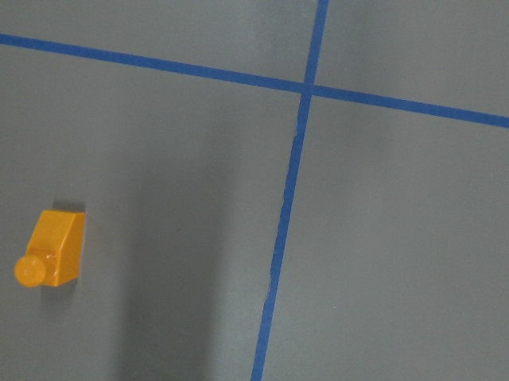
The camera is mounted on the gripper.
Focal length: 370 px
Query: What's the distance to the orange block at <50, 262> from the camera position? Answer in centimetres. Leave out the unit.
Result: 31.5
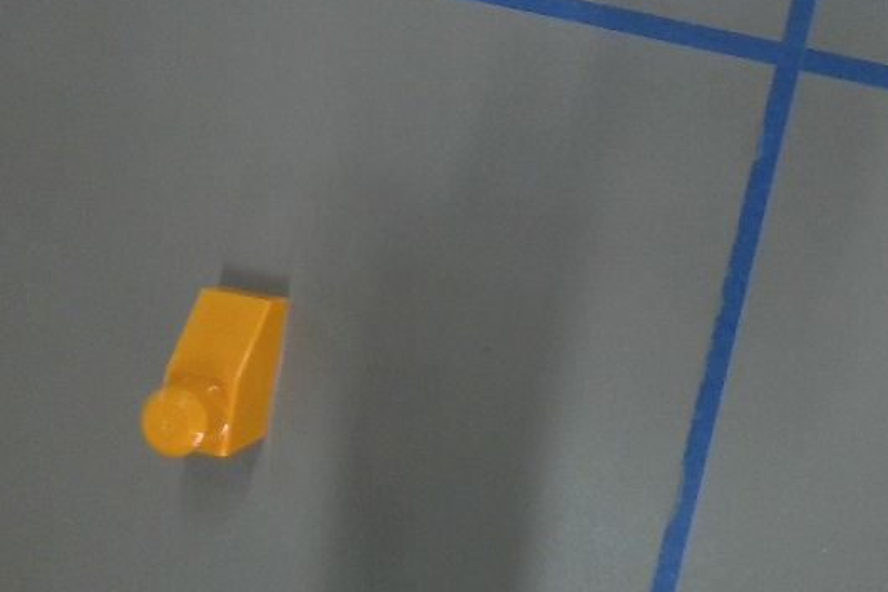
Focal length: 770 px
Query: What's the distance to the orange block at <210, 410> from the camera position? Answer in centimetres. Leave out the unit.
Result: 30.4
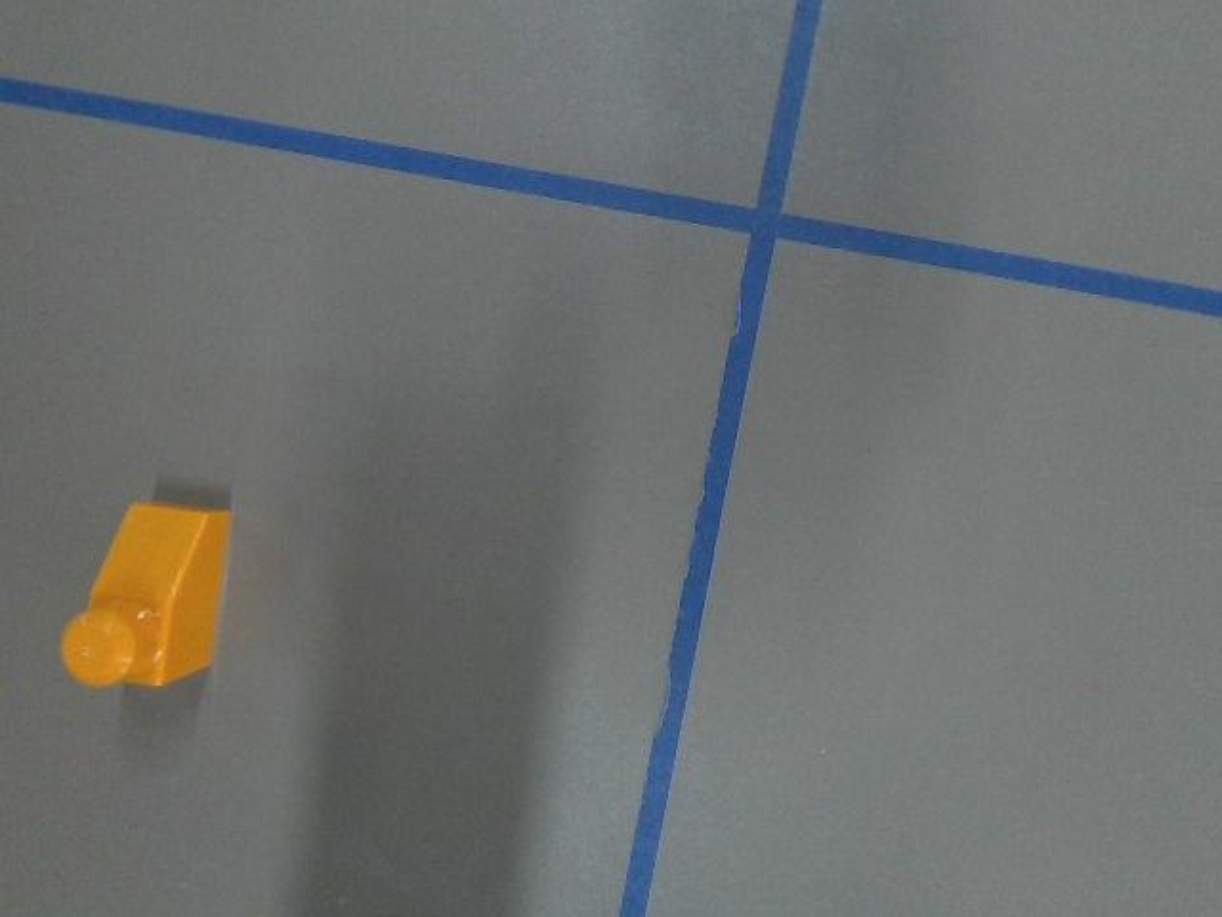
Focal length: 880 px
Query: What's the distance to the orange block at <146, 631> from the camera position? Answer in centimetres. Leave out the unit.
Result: 31.6
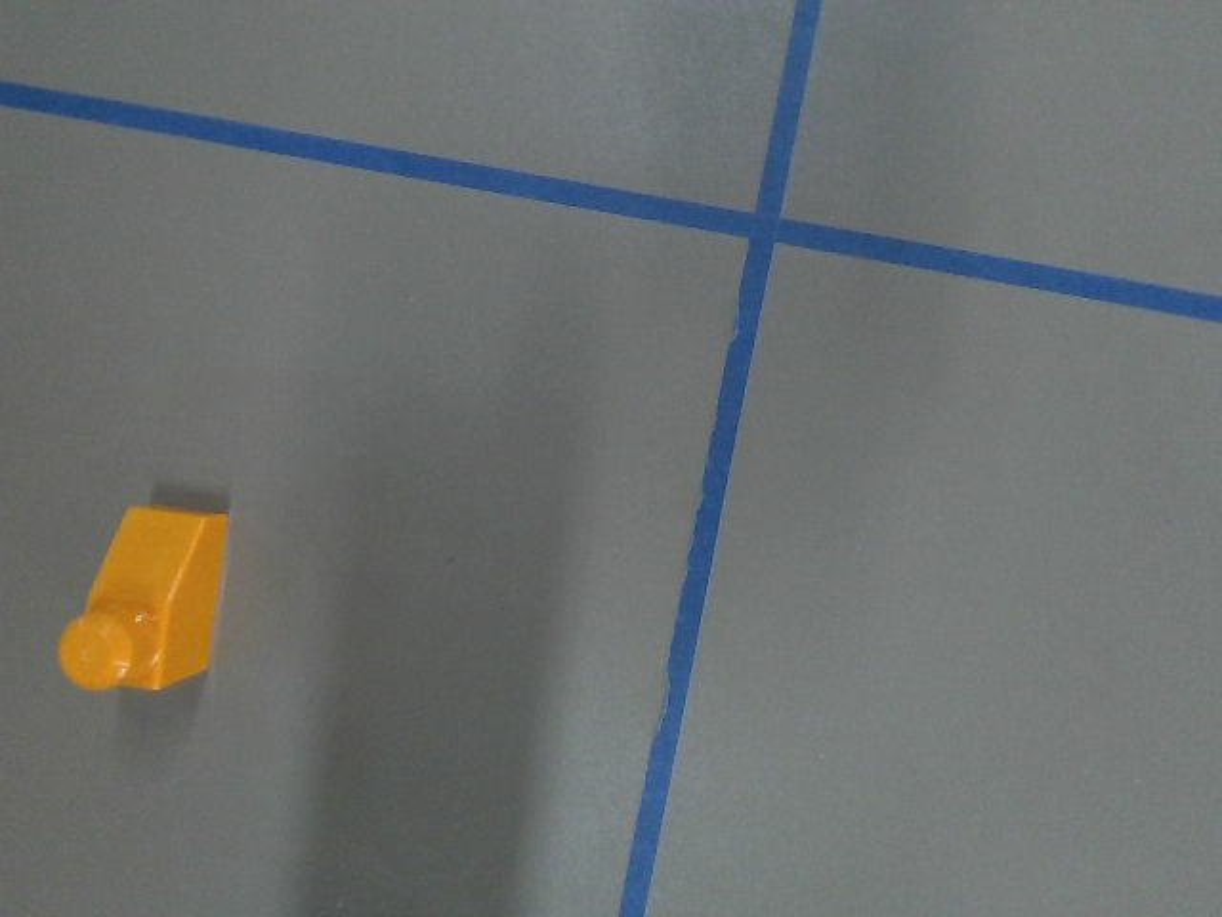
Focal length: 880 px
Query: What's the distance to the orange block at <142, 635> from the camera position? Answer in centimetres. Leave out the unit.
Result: 31.6
